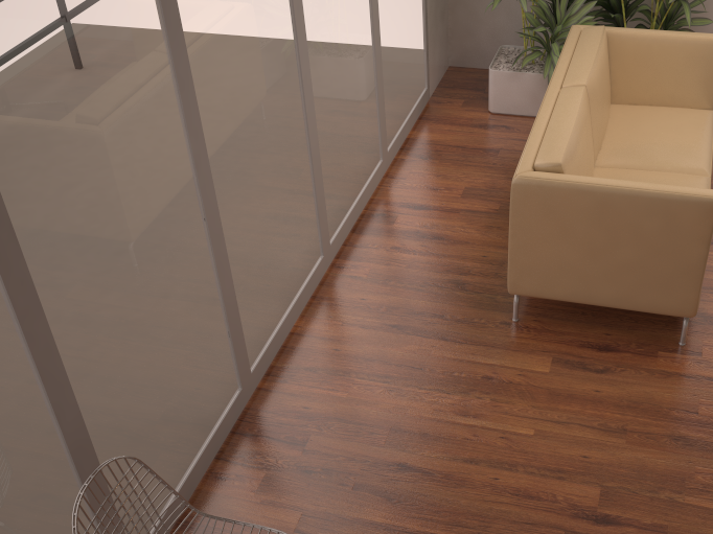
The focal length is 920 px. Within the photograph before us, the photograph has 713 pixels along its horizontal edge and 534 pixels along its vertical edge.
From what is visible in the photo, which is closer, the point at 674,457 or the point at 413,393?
the point at 674,457

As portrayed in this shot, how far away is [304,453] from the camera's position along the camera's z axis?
12.5 ft

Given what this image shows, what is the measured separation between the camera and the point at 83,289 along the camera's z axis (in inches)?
111

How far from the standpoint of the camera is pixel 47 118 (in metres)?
2.57

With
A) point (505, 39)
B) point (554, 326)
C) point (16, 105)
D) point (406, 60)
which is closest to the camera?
point (16, 105)

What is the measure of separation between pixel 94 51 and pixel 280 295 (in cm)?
177

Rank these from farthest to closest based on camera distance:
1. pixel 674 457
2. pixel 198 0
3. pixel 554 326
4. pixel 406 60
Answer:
pixel 406 60 > pixel 554 326 > pixel 674 457 > pixel 198 0

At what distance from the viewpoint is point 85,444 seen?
9.52ft

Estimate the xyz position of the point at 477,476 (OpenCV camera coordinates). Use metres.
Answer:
(0.48, 0.84, 3.63)

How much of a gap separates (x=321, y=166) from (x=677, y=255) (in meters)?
1.75

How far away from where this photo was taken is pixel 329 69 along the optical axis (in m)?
4.53

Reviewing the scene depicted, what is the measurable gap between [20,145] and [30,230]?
0.75 feet

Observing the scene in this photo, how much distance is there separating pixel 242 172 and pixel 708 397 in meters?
2.19

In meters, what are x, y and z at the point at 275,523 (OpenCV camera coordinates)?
(-0.31, 0.98, 3.53)

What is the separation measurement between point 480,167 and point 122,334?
3.11 m

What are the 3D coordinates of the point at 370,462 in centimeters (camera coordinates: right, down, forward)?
(6, 80, 374)

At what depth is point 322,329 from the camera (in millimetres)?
4467

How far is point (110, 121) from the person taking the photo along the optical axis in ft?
9.33

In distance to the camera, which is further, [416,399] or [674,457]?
[416,399]

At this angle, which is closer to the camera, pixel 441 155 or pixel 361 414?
pixel 361 414

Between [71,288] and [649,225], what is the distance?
236 centimetres

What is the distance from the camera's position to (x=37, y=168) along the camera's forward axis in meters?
2.55

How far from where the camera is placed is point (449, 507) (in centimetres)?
352
